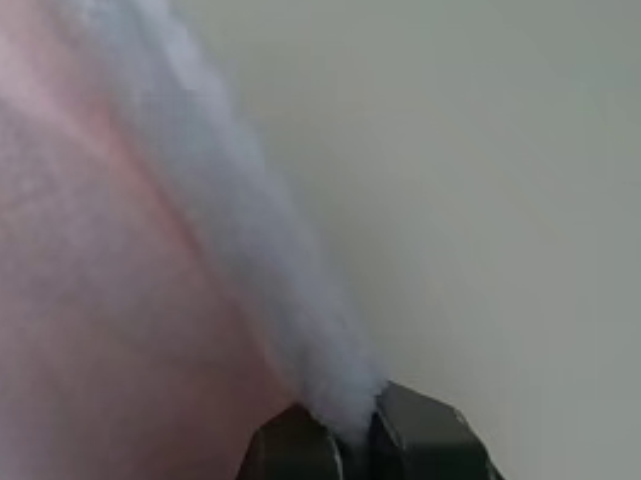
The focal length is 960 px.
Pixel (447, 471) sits 7.2 cm from the camera.
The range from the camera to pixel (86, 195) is 10.1 cm.
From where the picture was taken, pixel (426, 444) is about 7.4 cm away.
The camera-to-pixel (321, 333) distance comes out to 8.9 cm.
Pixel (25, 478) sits 9.1 cm from the camera.
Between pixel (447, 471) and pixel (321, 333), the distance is 2.1 cm.
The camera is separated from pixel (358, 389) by 8.3 cm.
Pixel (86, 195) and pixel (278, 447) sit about 4.0 cm from each other.
